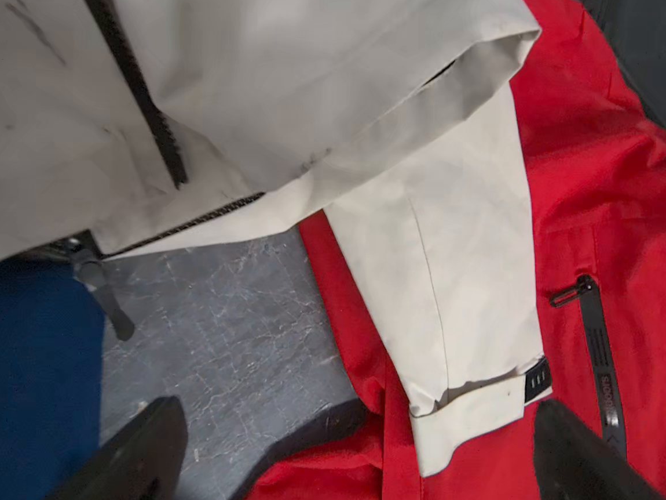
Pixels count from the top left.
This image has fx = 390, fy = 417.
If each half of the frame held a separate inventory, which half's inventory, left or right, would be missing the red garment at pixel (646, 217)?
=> Left
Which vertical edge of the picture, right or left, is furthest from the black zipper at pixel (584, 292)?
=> Left
